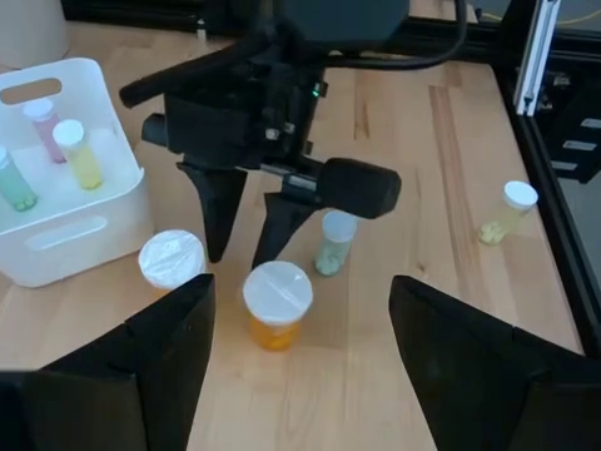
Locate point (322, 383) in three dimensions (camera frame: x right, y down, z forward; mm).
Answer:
(16, 117, 301)

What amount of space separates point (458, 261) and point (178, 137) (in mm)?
272

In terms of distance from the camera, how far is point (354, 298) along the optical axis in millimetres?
347

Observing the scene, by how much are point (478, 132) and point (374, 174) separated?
32.4cm

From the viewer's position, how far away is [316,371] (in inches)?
12.05

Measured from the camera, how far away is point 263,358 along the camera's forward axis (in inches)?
12.10

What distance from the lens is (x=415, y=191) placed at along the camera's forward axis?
430 millimetres

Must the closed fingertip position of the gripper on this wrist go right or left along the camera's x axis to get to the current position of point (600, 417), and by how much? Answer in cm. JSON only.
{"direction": "right", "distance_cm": 3.3}

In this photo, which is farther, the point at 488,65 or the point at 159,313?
the point at 488,65

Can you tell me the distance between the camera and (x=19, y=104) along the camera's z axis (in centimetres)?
37.5

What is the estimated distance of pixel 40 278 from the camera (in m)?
0.310

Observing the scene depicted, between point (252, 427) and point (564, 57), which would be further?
point (564, 57)

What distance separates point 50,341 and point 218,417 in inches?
5.66

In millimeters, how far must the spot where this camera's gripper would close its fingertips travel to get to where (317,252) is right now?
244

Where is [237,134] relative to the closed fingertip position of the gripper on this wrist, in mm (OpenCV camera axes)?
(-38, -73, 125)

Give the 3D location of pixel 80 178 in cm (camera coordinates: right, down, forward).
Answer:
(-20.9, -4.5, 36.8)

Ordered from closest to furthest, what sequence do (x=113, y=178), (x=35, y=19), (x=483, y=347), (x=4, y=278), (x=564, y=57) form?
1. (x=483, y=347)
2. (x=4, y=278)
3. (x=113, y=178)
4. (x=35, y=19)
5. (x=564, y=57)

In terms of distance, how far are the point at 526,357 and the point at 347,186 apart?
177mm

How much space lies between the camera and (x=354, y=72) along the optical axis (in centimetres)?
55.2

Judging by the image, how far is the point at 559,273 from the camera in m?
0.388

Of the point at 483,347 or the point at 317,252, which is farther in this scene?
the point at 317,252

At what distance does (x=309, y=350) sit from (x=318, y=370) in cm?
1.6

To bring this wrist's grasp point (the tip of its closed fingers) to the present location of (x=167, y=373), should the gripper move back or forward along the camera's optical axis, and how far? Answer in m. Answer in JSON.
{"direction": "back", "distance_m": 0.039}

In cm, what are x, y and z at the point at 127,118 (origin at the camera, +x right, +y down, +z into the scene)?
(-20.2, -12.5, 45.7)

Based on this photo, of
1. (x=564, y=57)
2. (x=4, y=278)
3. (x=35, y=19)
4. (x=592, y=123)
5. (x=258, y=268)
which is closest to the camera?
(x=258, y=268)

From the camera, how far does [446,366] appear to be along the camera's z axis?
7.8cm

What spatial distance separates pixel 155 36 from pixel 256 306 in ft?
1.568
